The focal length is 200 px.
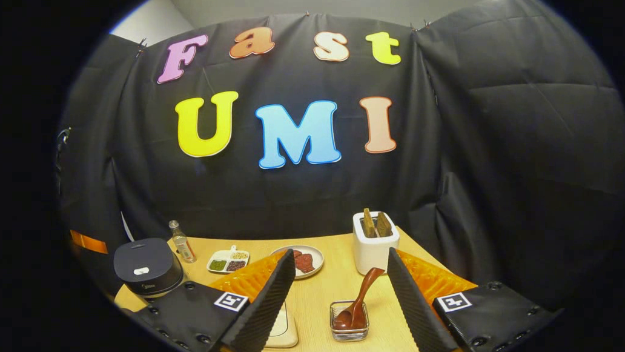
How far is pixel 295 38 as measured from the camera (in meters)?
0.768

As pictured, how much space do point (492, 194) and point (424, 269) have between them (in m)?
0.838

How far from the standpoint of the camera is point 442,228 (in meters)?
0.822

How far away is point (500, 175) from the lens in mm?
513

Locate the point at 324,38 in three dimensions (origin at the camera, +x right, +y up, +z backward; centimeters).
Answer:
(2.8, 82.3, -78.6)

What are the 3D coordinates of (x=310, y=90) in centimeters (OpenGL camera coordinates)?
(-1.9, 44.2, -81.6)

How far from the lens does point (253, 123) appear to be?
0.802m

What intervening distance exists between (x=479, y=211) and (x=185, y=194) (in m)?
1.396

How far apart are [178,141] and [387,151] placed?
101.8 centimetres

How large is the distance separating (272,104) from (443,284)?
34.78 inches

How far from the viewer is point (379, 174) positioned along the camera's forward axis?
0.887m

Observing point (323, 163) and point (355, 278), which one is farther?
point (323, 163)

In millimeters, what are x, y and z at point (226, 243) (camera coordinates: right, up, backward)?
(-411, -349, -792)

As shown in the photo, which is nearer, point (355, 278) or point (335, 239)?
point (355, 278)

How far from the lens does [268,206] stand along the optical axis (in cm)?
84.9

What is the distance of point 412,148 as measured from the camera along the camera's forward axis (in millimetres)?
880

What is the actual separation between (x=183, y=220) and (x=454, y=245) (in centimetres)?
139.2

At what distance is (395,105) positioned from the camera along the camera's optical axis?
85.9cm

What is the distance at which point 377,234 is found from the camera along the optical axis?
54.5 centimetres

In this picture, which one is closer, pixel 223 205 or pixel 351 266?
pixel 351 266

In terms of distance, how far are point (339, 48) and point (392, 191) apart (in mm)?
902
